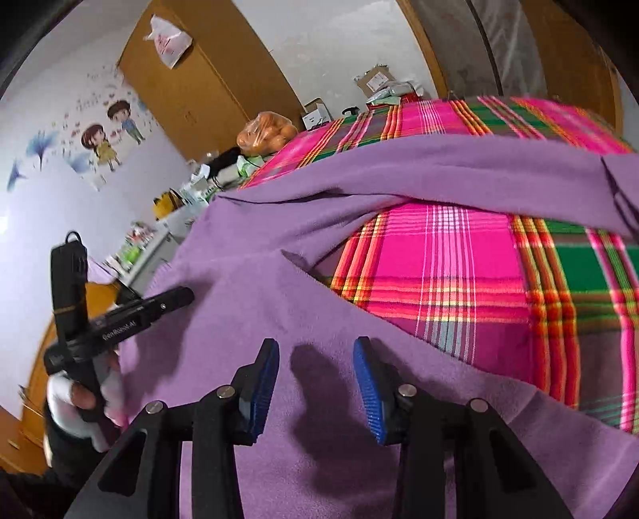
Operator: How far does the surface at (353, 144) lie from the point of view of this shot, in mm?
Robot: 335 mm
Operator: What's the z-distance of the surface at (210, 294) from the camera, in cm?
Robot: 22.3 cm
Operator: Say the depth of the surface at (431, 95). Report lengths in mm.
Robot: 1040 mm
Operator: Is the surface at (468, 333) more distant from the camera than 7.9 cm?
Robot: yes
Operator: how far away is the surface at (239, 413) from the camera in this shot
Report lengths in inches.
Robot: 2.8 in
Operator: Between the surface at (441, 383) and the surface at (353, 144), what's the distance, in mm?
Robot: 352 mm
